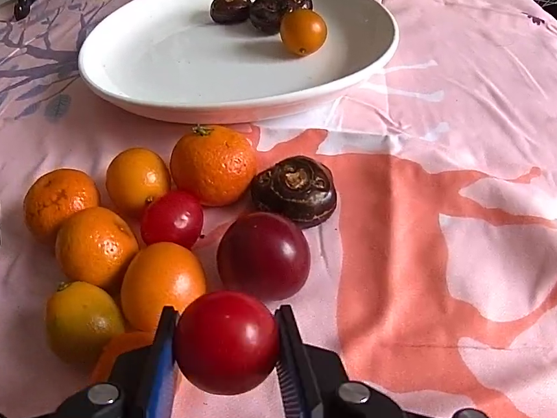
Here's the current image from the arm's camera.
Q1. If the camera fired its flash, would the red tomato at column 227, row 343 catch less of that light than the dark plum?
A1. no

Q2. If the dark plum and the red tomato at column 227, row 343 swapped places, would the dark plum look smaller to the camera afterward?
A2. no

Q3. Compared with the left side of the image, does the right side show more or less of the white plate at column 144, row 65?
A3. less

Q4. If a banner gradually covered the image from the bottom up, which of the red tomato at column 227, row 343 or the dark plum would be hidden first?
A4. the red tomato

